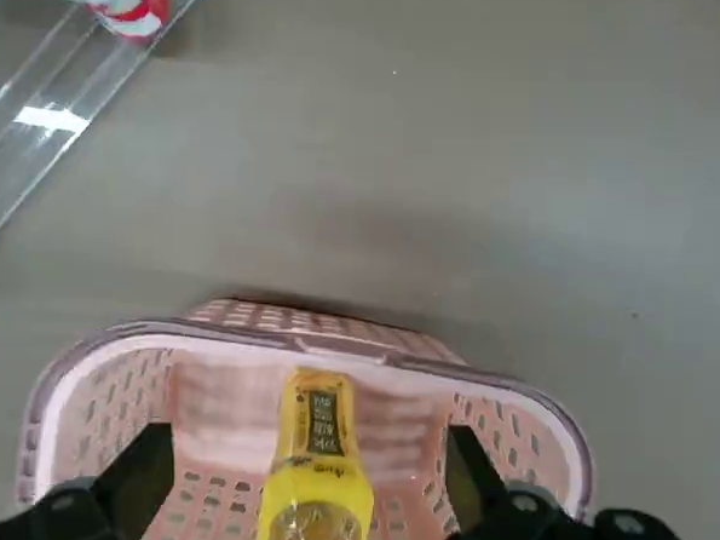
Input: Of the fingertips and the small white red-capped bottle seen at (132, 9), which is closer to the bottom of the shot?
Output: The fingertips
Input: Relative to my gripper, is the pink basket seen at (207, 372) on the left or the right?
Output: Left
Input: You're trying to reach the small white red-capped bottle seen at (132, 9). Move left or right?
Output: Left
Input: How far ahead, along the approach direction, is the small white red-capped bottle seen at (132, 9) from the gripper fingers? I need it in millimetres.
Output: 156mm
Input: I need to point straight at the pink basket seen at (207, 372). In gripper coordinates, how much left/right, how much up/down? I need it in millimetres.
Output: Left 108mm and down 61mm
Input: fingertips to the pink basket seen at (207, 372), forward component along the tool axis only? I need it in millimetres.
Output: 241mm
